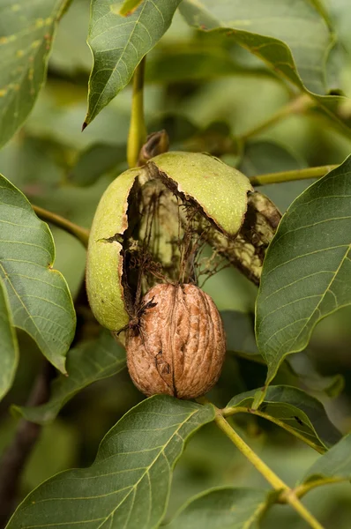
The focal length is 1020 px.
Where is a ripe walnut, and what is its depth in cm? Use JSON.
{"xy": [176, 342], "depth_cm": 35.2}
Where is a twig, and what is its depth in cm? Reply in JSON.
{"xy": [266, 472], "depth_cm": 32.6}
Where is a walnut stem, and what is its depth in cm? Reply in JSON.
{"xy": [291, 175], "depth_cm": 39.2}
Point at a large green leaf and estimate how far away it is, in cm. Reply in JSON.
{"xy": [293, 413], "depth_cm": 34.7}
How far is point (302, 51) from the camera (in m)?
0.457
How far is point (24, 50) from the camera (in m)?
0.413
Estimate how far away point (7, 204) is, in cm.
34.7
